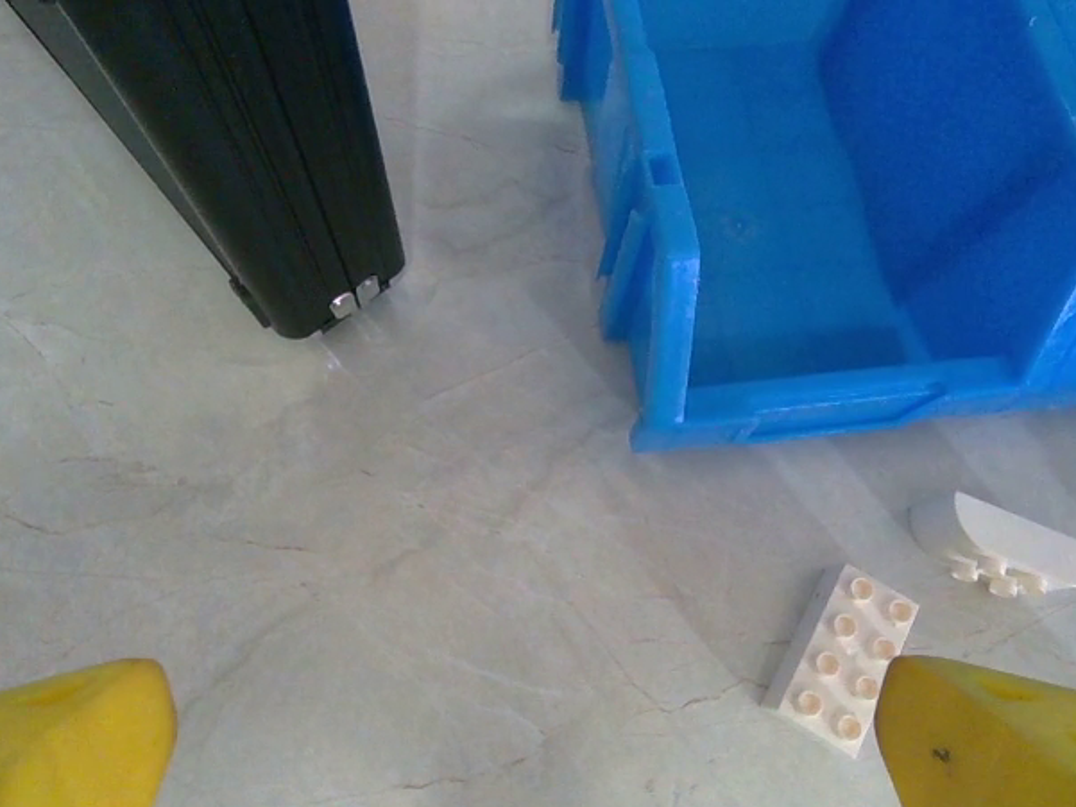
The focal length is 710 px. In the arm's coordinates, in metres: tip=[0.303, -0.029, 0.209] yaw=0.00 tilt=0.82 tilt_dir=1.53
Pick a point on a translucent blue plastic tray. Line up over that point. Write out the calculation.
Translucent blue plastic tray: at (847, 188)
Going straight down, the gripper lands at: (500, 697)
Gap right in the picture ≈ 0.171 m
Gap up in the picture ≈ 0.234 m
Picture right, in the arm's axes = (cos(yaw), sin(yaw)) = (cos(0.00), sin(0.00)) = (1.000, 0.000)
Picture up, in the arm's axes = (-sin(yaw), cos(yaw)) = (0.000, 1.000)
Move = gap right × picture right + gap up × picture up = 0.171 × (1.000, 0.000) + 0.234 × (0.000, 1.000) = (0.171, 0.234) m
Goal = tip + move = (0.303, -0.029) + (0.171, 0.234) = (0.474, 0.205) m
Length of the move = √(0.171² + 0.234²) = 0.290 m
Lined up to begin with (within 0.02 m)? 0.290 ≥ 0.02, so no
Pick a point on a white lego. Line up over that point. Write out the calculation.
White lego: at (853, 630)
Going straight down, the gripper lands at: (500, 697)
Gap right in the picture ≈ 0.133 m
Gap up in the picture ≈ 0.022 m
Picture right, in the arm's axes = (cos(yaw), sin(yaw)) = (cos(0.00), sin(0.00)) = (1.000, 0.000)
Picture up, in the arm's axes = (-sin(yaw), cos(yaw)) = (0.000, 1.000)
Move = gap right × picture right + gap up × picture up = 0.133 × (1.000, 0.000) + 0.022 × (0.000, 1.000) = (0.133, 0.022) m
Goal = tip + move = (0.303, -0.029) + (0.133, 0.022) = (0.436, -0.007) m
Length of the move = √(0.133² + 0.022²) = 0.135 m
Lined up to begin with (within 0.02 m)? 0.135 ≥ 0.02, so no
